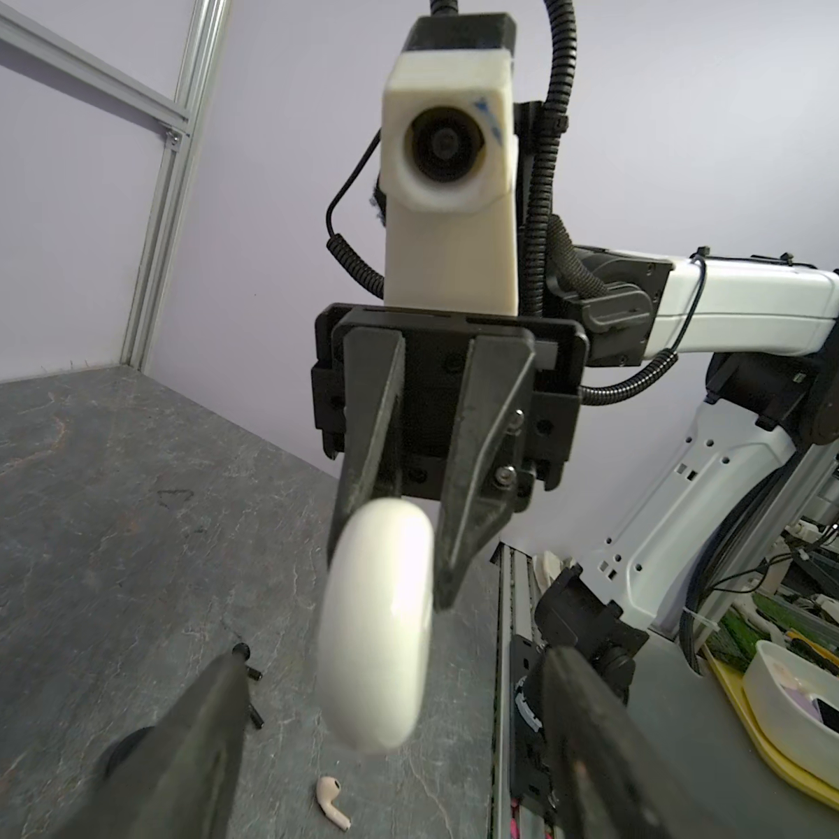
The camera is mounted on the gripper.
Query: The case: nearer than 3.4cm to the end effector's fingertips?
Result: yes
